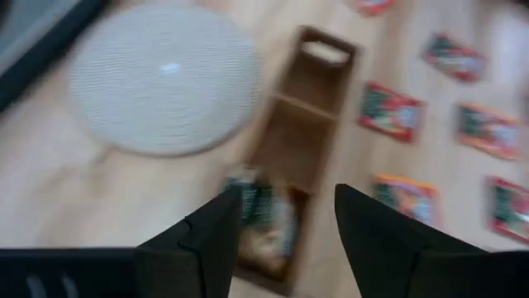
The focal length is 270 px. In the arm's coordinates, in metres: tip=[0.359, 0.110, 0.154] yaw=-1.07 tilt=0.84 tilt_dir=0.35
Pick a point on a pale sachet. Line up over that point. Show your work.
Pale sachet: pixel (264, 217)
Going straight down, the gripper lands at: (262, 234)
Offset right in the picture ~ 0.002 m
Offset up in the picture ~ 0.012 m
Picture right, in the arm's axes = (cos(yaw), sin(yaw)) = (cos(-1.07), sin(-1.07)) = (0.480, -0.877)
Picture up, in the arm's axes = (-sin(yaw), cos(yaw)) = (0.877, 0.480)
Move = offset right * picture right + offset up * picture up = 0.002 * (0.480, -0.877) + 0.012 * (0.877, 0.480) = (0.011, 0.004) m
Target = tip + move = (0.359, 0.110) + (0.011, 0.004) = (0.370, 0.114) m
Length of the move = sqrt(0.011**2 + 0.004**2) = 0.012 m
Lined up before moving (within 0.02 m)? 0.012 < 0.02, so yes
